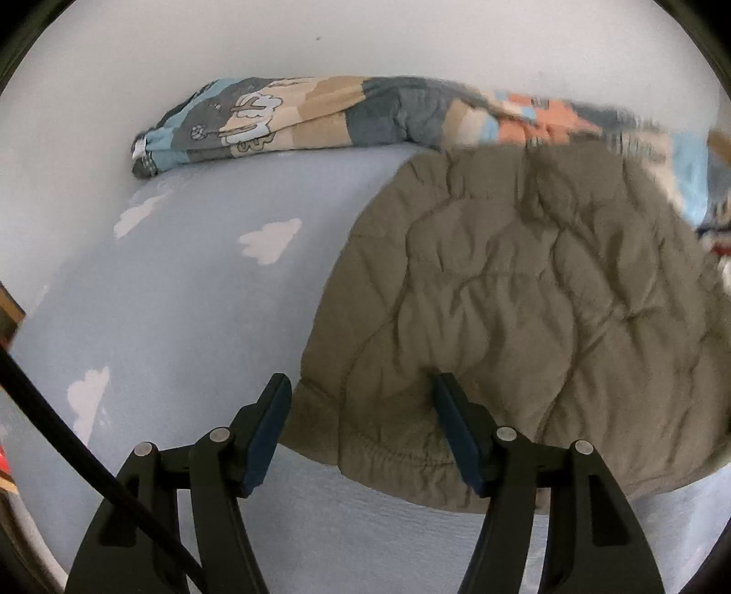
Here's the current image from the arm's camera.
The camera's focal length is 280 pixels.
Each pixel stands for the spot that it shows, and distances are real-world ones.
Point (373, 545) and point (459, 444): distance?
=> 12.9 cm
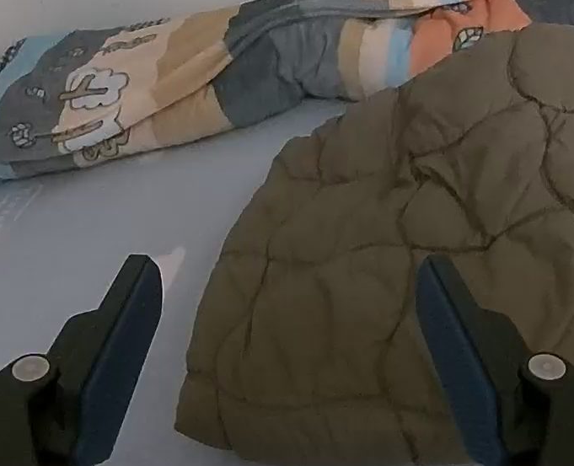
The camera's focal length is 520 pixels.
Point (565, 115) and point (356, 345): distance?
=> 19.4 cm
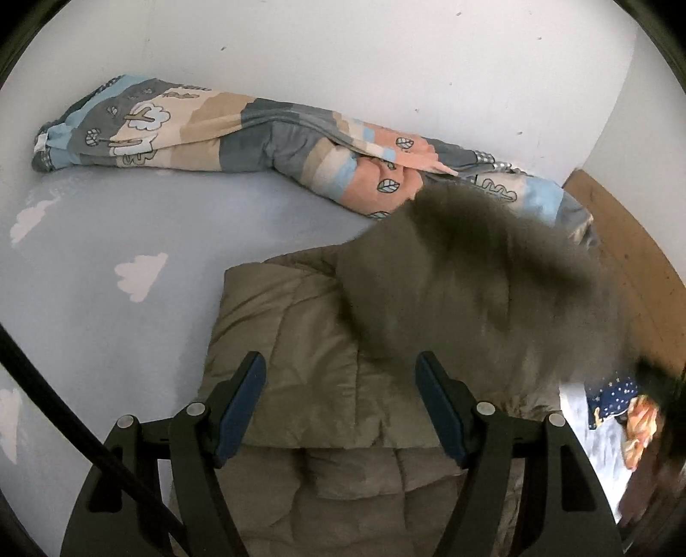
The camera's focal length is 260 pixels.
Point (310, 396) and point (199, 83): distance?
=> 105.1 cm
